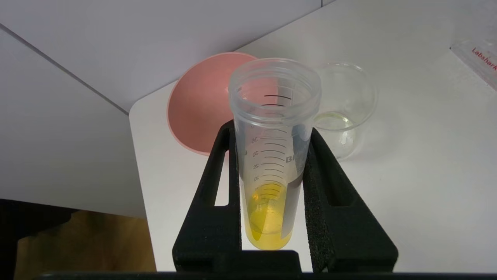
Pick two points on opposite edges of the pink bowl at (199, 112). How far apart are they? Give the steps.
True span ≈ 14.2 cm
Edge pixels: (185, 147), (223, 53)
Span in the image = sqrt((223 - 185)^2 + (147 - 53)^2) = 101 px
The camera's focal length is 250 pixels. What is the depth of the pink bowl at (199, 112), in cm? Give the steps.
Distance = focal length * true span / span in the image = 250 * 14.2 / 101 = 35.1 cm
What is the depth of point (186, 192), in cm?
38.1
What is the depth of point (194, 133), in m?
0.359
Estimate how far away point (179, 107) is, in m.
0.357
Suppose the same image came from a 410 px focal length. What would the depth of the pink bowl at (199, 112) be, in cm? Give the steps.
Distance = focal length * true span / span in the image = 410 * 14.2 / 101 = 57.6 cm
